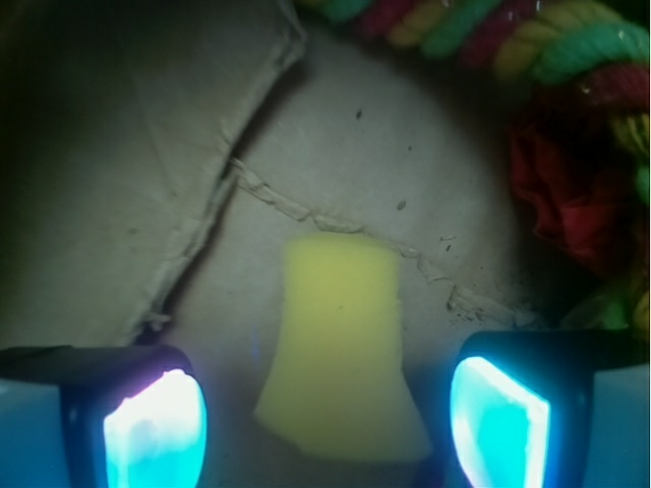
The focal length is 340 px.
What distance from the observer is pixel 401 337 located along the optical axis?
101 mm

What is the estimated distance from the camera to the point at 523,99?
104 mm

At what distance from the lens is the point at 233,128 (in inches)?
3.96

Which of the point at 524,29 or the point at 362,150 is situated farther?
the point at 362,150

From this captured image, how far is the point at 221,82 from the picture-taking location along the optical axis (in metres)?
0.101

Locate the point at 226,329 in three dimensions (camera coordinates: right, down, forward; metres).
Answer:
(-0.025, 0.025, 0.102)

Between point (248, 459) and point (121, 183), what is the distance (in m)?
0.094

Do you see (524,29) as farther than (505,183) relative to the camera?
No

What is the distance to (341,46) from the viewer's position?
0.104m

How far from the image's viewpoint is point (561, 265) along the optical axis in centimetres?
10.2

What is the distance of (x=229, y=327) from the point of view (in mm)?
102

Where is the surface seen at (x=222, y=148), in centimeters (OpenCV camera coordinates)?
(-2.6, -3.0, 10.1)

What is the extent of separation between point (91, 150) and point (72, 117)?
1.4 cm

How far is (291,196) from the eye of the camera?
10.3cm

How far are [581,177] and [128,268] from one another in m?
0.124

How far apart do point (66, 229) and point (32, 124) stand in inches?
1.53

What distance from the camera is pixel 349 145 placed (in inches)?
4.08

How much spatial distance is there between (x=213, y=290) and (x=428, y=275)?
66mm

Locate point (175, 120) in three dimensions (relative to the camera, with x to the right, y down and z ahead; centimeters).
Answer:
(-4.1, -4.0, 10.2)

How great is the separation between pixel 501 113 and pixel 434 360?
0.081 m

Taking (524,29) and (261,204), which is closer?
(524,29)
